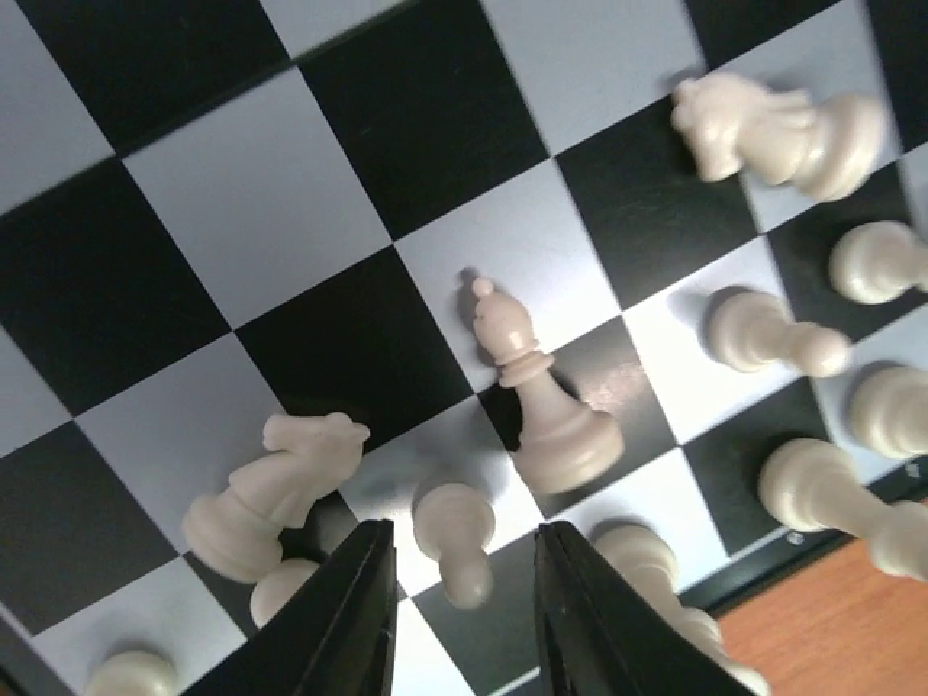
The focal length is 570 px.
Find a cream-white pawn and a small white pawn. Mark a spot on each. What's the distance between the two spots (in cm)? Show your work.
Cream-white pawn: at (877, 261), depth ≈ 10.5 cm
Small white pawn: at (453, 518), depth ≈ 10.4 cm
Gap across the image ≈ 9.3 cm
Depth gap = 10.5 − 10.4 = 0.1 cm
Straight-line distance = √(gap across the image² + depth gap²) = √(9.3² + 0.1²) = 9.3 cm
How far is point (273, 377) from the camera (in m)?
0.100
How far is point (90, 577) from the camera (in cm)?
10.4
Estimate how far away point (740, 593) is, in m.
0.128
